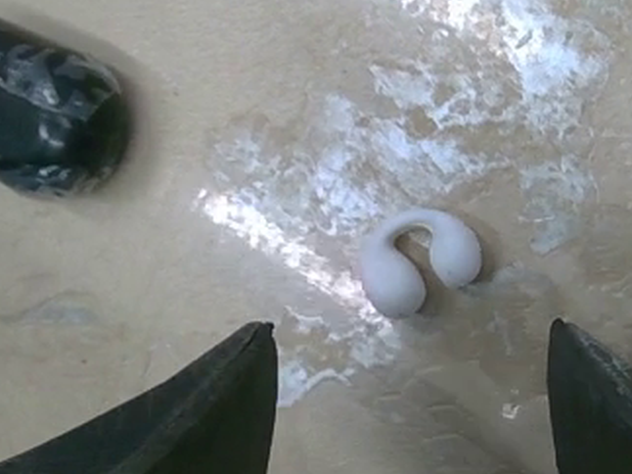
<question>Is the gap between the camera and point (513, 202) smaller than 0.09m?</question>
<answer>Nope.</answer>
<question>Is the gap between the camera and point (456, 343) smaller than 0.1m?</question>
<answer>Nope.</answer>
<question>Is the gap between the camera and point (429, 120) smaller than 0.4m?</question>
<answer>Yep.</answer>
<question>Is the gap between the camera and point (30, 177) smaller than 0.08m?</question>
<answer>Nope.</answer>
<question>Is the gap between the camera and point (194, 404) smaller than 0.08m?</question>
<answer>Nope.</answer>
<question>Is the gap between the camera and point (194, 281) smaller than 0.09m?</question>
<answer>Nope.</answer>
